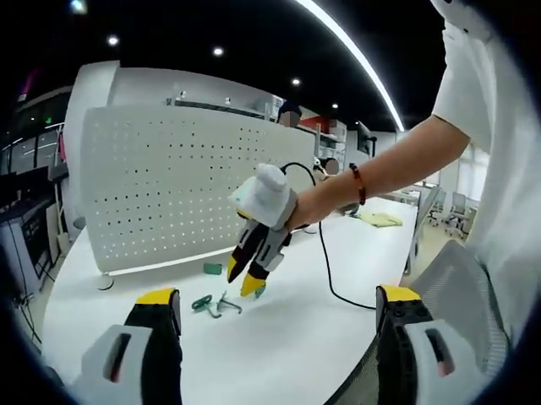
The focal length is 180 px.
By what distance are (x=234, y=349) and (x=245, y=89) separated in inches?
145.25

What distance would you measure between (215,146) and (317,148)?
143.37 inches

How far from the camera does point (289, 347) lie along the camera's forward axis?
7.90 inches

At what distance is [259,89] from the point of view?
3079mm

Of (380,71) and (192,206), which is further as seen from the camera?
(380,71)

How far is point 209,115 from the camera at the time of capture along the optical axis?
0.360 meters

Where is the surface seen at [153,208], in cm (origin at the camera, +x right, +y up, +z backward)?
(-26.5, -0.5, -32.4)

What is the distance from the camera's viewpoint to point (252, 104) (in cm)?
306.8

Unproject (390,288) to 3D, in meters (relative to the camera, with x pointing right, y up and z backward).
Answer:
(0.074, -0.053, -0.088)

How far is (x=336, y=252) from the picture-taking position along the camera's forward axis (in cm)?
51.4

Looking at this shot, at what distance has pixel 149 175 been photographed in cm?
30.4

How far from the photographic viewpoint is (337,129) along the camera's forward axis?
466.3 centimetres

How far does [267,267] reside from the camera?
0.828ft

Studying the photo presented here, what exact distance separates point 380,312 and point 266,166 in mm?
195

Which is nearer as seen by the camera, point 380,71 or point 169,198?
point 169,198

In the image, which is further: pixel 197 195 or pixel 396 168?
pixel 197 195

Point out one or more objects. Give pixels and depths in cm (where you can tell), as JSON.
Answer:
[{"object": "pegboard", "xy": [169, 177], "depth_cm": 33.7}, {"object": "table", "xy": [279, 354], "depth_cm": 18.7}, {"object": "hooks", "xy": [205, 301], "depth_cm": 26.9}, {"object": "black cable", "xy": [328, 269]}]

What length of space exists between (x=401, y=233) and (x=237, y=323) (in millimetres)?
793
